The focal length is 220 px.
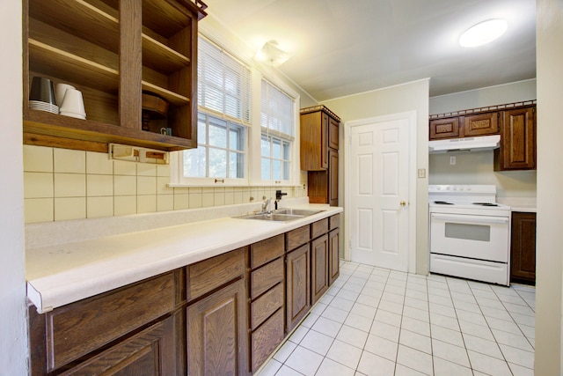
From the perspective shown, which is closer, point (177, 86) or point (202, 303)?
point (202, 303)

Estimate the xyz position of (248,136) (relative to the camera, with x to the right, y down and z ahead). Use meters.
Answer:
(-0.33, -0.52, 2.19)

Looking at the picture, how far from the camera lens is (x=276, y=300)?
1.48 m

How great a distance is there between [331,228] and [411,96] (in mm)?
2105

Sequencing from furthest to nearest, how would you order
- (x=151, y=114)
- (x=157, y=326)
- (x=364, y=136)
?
(x=364, y=136)
(x=151, y=114)
(x=157, y=326)

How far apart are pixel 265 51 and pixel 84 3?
1.40 meters

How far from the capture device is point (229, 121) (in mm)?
2006

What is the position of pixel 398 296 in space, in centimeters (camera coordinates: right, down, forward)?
(124, 115, 233)

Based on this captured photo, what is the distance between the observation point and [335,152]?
10.8 feet

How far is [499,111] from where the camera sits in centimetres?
278

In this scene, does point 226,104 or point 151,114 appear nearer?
point 151,114

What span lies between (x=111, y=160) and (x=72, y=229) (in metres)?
0.38

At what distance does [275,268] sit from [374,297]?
4.82 ft

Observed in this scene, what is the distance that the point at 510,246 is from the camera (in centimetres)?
255

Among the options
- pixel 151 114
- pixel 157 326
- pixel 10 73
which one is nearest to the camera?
pixel 10 73

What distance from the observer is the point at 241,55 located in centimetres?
205

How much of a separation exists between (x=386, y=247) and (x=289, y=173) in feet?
5.69

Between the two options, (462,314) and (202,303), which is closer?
(202,303)

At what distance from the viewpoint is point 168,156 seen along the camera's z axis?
1.46m

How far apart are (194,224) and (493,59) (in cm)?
346

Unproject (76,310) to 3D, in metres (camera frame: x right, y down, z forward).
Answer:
(-0.59, 0.35, 0.63)

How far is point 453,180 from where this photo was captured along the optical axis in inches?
130

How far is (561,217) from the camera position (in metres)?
0.78
